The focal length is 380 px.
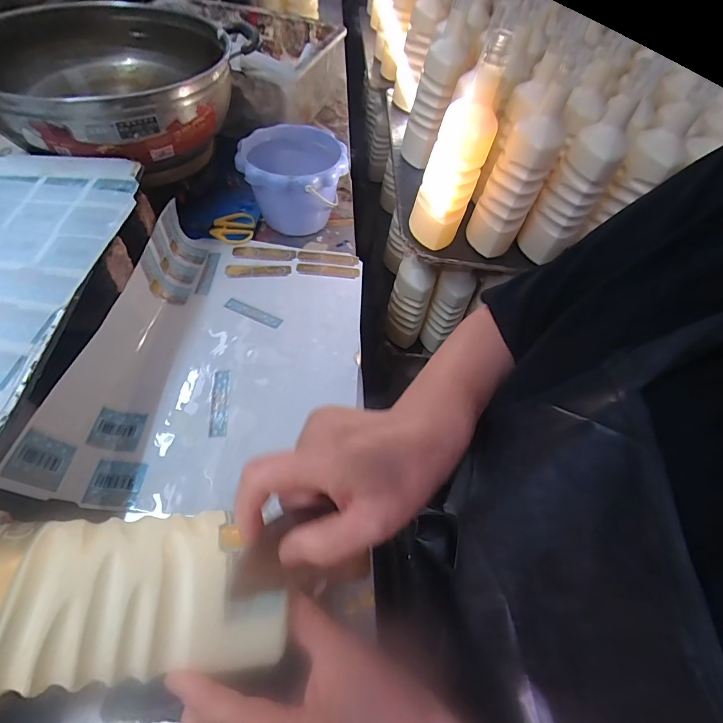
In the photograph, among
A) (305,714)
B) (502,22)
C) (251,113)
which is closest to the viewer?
(305,714)

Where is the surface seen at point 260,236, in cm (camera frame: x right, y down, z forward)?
(-15.9, -19.6, 60.2)

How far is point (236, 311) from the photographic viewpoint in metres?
0.518

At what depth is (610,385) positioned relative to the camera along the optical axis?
0.222 metres

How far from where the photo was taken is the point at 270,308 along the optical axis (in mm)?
523

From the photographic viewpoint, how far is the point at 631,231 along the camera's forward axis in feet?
0.810

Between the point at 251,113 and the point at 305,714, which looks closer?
the point at 305,714

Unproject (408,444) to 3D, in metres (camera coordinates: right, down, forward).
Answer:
(0.029, 0.050, 0.232)

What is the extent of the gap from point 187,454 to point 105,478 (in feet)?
0.254

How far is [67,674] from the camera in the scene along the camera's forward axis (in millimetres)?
193

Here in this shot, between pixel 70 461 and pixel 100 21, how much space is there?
67.9 cm

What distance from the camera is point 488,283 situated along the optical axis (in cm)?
73.8

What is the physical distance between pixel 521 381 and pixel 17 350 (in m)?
0.403

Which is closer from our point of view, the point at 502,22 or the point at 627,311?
the point at 627,311

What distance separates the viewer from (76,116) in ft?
1.385

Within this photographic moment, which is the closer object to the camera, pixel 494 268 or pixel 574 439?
pixel 574 439

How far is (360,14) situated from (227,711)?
1684 millimetres

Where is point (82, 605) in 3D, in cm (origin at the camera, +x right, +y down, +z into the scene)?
(-14.8, 13.0, 20.5)

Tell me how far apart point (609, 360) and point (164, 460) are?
40.7 cm

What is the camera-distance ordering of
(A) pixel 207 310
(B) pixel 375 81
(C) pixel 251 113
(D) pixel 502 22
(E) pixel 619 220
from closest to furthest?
1. (E) pixel 619 220
2. (A) pixel 207 310
3. (D) pixel 502 22
4. (C) pixel 251 113
5. (B) pixel 375 81

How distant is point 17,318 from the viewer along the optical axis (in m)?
0.330

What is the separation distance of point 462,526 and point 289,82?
68.6 cm

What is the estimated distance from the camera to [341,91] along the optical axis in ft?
3.004
